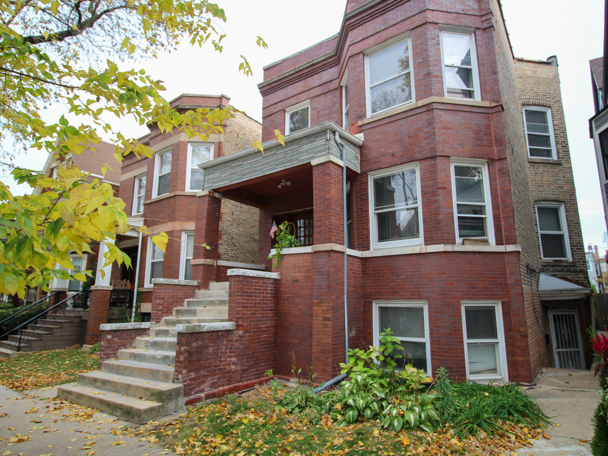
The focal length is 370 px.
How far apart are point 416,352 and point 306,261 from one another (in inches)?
116

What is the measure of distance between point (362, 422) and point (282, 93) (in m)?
10.4

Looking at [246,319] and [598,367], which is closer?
[598,367]

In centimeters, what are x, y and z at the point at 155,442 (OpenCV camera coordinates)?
(-190, 275, 483)

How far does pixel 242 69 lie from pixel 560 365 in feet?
40.4

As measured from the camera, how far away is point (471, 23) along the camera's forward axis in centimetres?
866

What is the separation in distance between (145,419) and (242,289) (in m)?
2.69

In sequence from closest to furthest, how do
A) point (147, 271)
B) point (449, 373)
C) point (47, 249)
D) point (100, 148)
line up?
point (47, 249), point (449, 373), point (147, 271), point (100, 148)

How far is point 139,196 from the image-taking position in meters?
17.0

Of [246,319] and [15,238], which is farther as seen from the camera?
[246,319]

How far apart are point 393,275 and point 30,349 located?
12586 mm

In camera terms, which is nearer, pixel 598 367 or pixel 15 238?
pixel 15 238

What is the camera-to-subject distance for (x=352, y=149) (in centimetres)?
879

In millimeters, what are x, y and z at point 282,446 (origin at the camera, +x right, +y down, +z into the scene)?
(-265, 2710, 4608)

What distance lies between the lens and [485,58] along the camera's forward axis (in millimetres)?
8531

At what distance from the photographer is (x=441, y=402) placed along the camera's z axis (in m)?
5.47

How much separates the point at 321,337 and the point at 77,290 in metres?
13.2

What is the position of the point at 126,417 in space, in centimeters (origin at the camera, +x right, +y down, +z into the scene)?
(-268, 286, 568)

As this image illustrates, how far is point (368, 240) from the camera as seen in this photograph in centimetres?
855

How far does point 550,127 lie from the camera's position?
13104 millimetres

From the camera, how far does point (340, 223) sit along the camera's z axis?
789cm

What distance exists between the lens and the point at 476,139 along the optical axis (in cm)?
810

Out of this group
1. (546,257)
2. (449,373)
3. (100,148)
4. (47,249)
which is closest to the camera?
(47,249)
